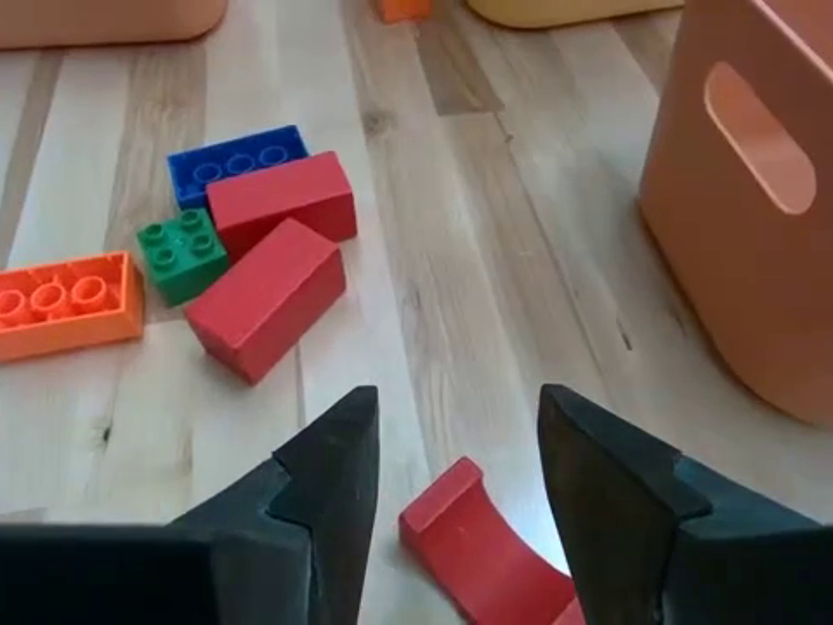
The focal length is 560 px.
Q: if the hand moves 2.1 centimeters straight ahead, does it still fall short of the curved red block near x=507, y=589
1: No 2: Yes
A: 2
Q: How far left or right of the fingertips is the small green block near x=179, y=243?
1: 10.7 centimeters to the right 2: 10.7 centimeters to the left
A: 2
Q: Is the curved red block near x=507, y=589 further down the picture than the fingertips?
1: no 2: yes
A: 2
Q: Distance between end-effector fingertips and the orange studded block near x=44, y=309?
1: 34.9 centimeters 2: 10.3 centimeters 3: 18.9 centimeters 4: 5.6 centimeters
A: 3
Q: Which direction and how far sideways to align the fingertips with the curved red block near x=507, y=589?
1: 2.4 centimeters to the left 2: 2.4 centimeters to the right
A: 2
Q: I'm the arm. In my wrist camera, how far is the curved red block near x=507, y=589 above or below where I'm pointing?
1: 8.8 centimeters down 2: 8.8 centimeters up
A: 1
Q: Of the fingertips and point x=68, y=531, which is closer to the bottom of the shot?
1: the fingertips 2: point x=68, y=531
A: 2
